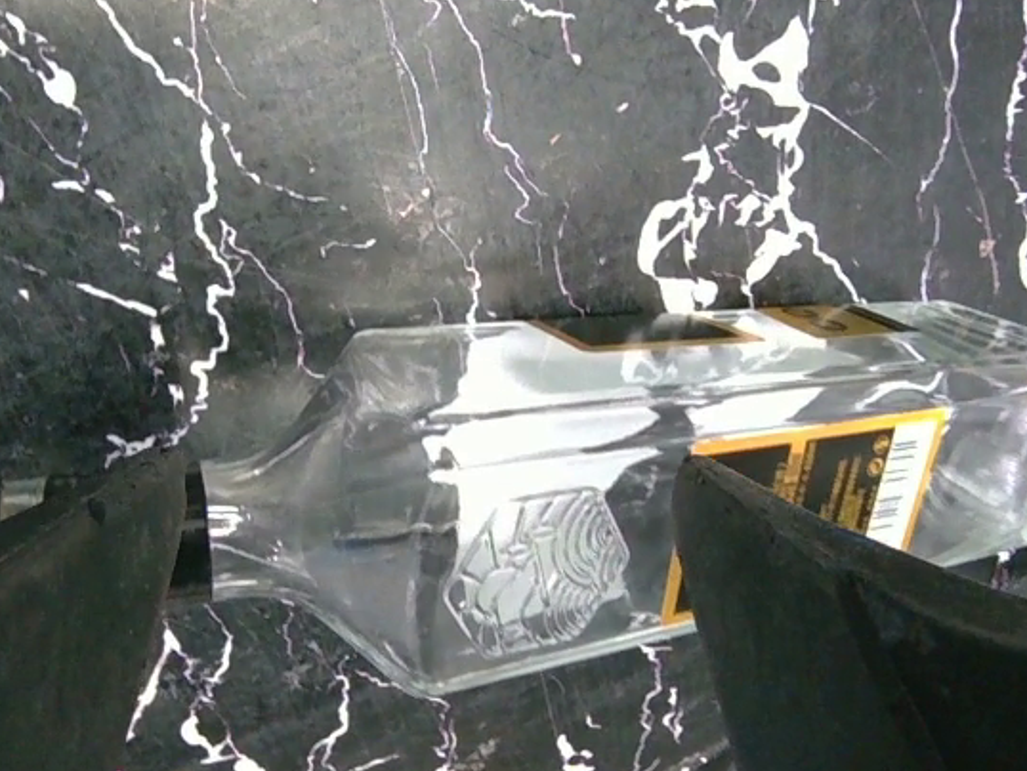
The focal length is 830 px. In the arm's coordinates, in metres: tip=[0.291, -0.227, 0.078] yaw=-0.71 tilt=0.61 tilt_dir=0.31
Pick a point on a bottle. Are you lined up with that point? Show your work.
Bottle: pixel (449, 514)
Going straight down, the gripper lands at: (424, 466)
Error right in the picture ≈ 0.004 m
Error up in the picture ≈ -0.010 m
Picture right, in the arm's axes = (cos(yaw), sin(yaw)) = (cos(-0.71), sin(-0.71)) = (0.758, -0.652)
Picture up, in the arm's axes = (-sin(yaw), cos(yaw)) = (0.652, 0.758)
Move = error right × picture right + error up × picture up = 0.004 × (0.758, -0.652) + (-0.010) × (0.652, 0.758) = (-0.003, -0.010) m
New position = tip + move = (0.291, -0.227) + (-0.003, -0.010) = (0.288, -0.237) m
Length of the move = √((-0.003)² + (-0.010)²) = 0.010 m
Lined up (within 0.02 m)? 0.010 < 0.02, so yes
